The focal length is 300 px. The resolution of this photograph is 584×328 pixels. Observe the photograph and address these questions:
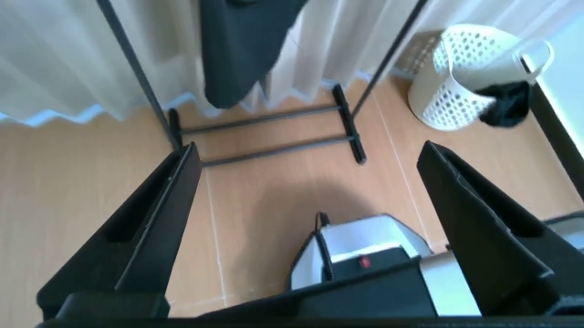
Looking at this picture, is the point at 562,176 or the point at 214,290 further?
the point at 562,176

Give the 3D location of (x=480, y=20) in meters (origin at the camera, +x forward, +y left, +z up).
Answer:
(1.240, -0.801, 0.606)

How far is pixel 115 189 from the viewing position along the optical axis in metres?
1.17

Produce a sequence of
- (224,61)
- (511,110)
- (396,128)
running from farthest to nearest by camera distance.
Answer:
(396,128) → (511,110) → (224,61)

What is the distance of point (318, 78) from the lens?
51.14 inches

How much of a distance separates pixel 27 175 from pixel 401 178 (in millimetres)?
1537

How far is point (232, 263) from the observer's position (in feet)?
3.65

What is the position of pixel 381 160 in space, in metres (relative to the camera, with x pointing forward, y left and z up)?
(1.349, -0.416, 0.015)

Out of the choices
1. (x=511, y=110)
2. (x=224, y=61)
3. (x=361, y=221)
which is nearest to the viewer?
(x=224, y=61)

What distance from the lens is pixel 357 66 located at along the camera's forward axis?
129.2cm

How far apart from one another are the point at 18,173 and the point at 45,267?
402 millimetres

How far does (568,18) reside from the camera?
4.312 ft

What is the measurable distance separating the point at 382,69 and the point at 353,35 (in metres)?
0.23

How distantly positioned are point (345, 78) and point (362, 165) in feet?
1.36

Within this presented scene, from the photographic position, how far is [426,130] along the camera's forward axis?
4.711 feet

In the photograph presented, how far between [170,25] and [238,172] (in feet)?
1.95

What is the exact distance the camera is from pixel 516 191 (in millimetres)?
1372

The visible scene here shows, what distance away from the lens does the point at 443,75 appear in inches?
45.11

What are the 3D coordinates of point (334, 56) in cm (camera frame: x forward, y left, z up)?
(128.6, -19.1, 46.5)

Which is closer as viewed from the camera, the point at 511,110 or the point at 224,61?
the point at 224,61

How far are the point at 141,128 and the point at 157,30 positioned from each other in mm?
496

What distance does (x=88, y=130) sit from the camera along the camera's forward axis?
1.25 meters

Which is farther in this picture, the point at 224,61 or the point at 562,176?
the point at 562,176
